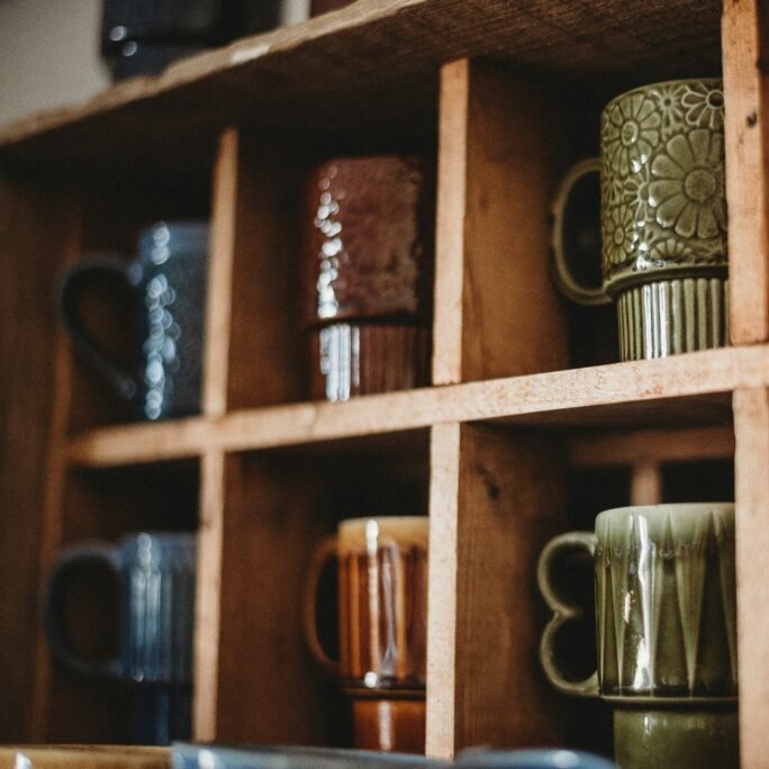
**In the actual world, the point at column 452, row 544 is how far from the tan ceramic mug at column 377, row 626 (cm)?**
6.9

**Hey, which is nearer the camera, the dark navy mug at column 139, row 626 or the olive green mug at column 658, row 219?**
olive green mug

**What depth does the camera see the point at column 537, row 478 at (cm)?**
84.3

**What distance is the tan ceramic mug at column 377, row 626 from the camera at (cm)?**
84.6

**How far off is the brown glazed mug at column 370, row 276 from whoever took this picture (cm)?**
86.8

**From the camera's point of view, how much farther is the point at column 48, row 567 than the point at column 452, row 544 (cm)?**
17.4

